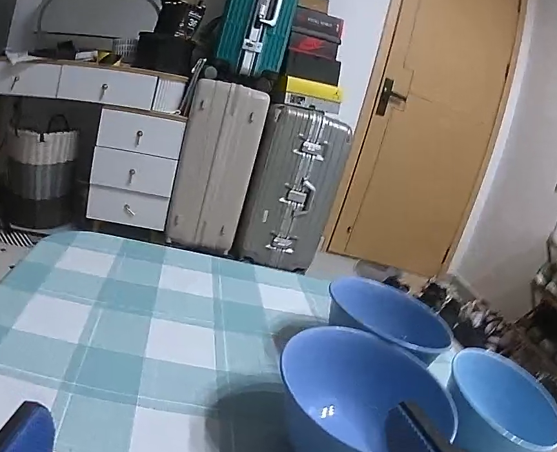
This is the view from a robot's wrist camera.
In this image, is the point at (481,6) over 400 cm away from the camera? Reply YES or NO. NO
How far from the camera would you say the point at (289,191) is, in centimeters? about 161.4 cm
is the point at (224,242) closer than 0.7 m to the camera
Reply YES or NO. NO
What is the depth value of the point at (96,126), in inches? about 63.5 in
